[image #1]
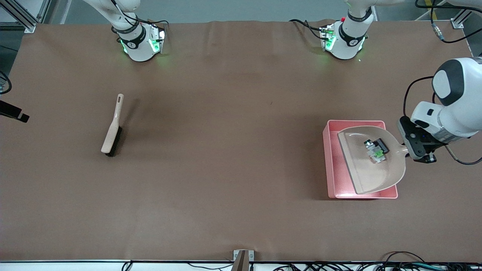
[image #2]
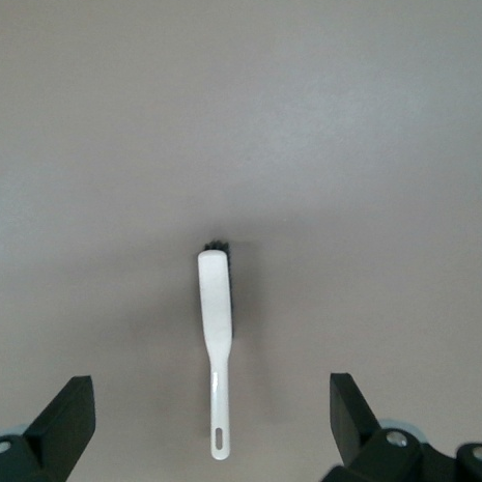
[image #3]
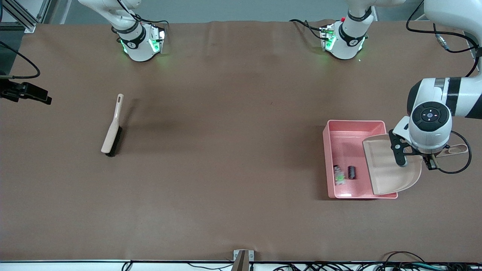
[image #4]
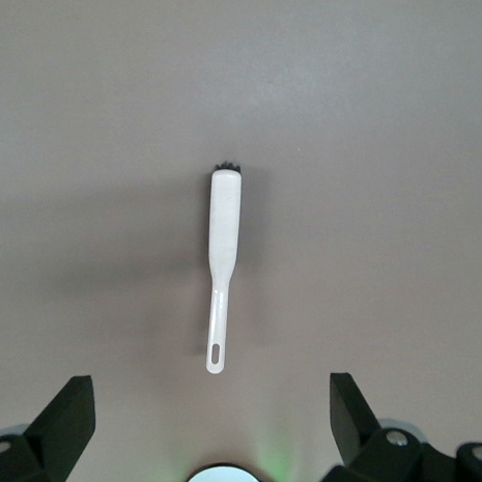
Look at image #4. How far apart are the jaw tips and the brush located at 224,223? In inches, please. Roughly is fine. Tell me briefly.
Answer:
Something like 15 inches.
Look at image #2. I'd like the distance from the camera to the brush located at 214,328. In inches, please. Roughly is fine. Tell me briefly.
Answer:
Approximately 21 inches.
